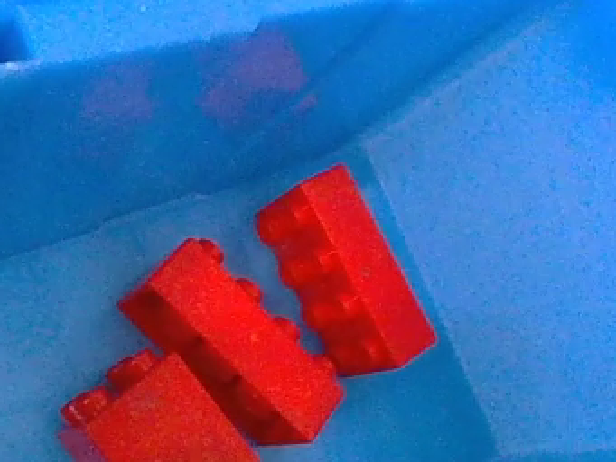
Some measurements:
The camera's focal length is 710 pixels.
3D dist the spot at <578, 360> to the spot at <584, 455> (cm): 3
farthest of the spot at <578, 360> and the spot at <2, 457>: spot at <578, 360>
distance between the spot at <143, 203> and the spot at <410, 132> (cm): 10
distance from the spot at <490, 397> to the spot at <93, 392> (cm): 15
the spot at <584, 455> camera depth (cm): 24
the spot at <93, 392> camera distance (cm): 17
